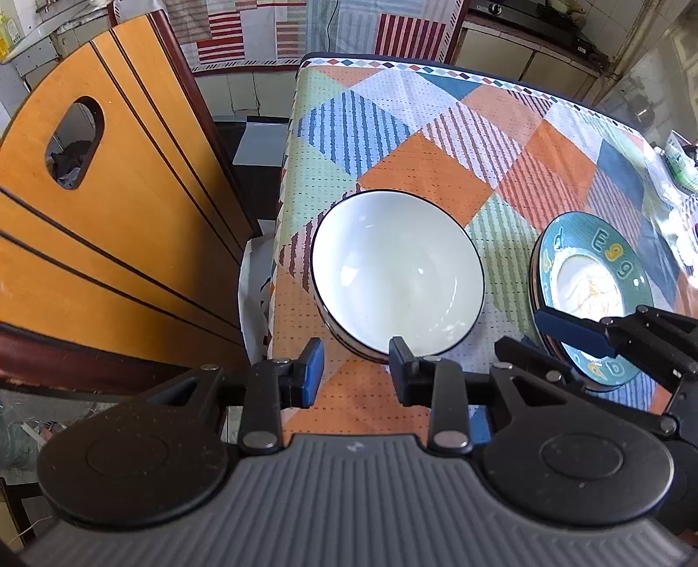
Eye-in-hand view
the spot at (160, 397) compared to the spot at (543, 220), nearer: the spot at (160, 397)
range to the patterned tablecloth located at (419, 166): 14.8 in
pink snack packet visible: no
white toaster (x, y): no white toaster in this image
